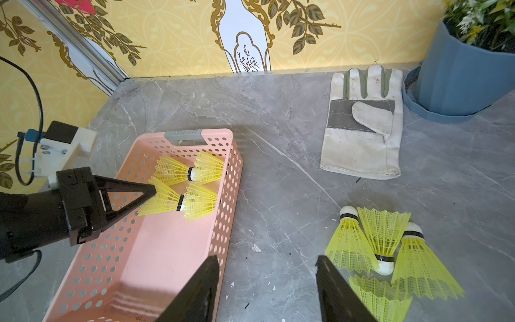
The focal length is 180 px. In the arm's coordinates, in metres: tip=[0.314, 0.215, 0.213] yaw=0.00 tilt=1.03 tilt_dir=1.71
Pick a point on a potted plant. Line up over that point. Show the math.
Potted plant: at (467, 68)
Spot straight below the gripper: (295, 277)
Offset right in the picture ≈ 0.268 m
Offset up in the picture ≈ 0.233 m
Picture right, in the arm's axes = (cos(yaw), sin(yaw)) = (cos(0.00), sin(0.00)) = (1.000, 0.000)
Picture up, in the arm's axes = (-sin(yaw), cos(yaw)) = (0.000, 1.000)
Move = offset right * picture right + offset up * picture up = 0.268 * (1.000, 0.000) + 0.233 * (0.000, 1.000) = (0.268, 0.233) m
Goal = tip + move = (0.314, 0.215) + (0.268, 0.233) = (0.582, 0.448) m
Distance to move = sqrt(0.268^2 + 0.233^2) = 0.355 m
Lined up already (within 0.02 m)? 0.355 >= 0.02, so no
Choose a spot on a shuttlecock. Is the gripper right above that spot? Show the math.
Shuttlecock: at (422, 277)
Spot straight below the gripper: (295, 277)
Offset right in the picture ≈ 0.146 m
Offset up in the picture ≈ -0.002 m
Picture right, in the arm's axes = (cos(yaw), sin(yaw)) = (cos(0.00), sin(0.00)) = (1.000, 0.000)
Picture up, in the arm's axes = (-sin(yaw), cos(yaw)) = (0.000, 1.000)
Move = offset right * picture right + offset up * picture up = 0.146 * (1.000, 0.000) + (-0.002) * (0.000, 1.000) = (0.146, -0.002) m
Goal = tip + move = (0.314, 0.215) + (0.146, -0.002) = (0.460, 0.213) m
Distance to move = sqrt(0.146^2 + (-0.002)^2) = 0.146 m
Lined up (within 0.02 m)? 0.146 >= 0.02, so no
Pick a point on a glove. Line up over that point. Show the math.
Glove: at (363, 129)
Spot straight below the gripper: (295, 277)
Offset right in the picture ≈ 0.152 m
Offset up in the picture ≈ 0.231 m
Picture right, in the arm's axes = (cos(yaw), sin(yaw)) = (cos(0.00), sin(0.00)) = (1.000, 0.000)
Picture up, in the arm's axes = (-sin(yaw), cos(yaw)) = (0.000, 1.000)
Move = offset right * picture right + offset up * picture up = 0.152 * (1.000, 0.000) + 0.231 * (0.000, 1.000) = (0.152, 0.231) m
Goal = tip + move = (0.314, 0.215) + (0.152, 0.231) = (0.466, 0.446) m
Distance to move = sqrt(0.152^2 + 0.231^2) = 0.277 m
Lined up already (within 0.02 m)? 0.277 >= 0.02, so no
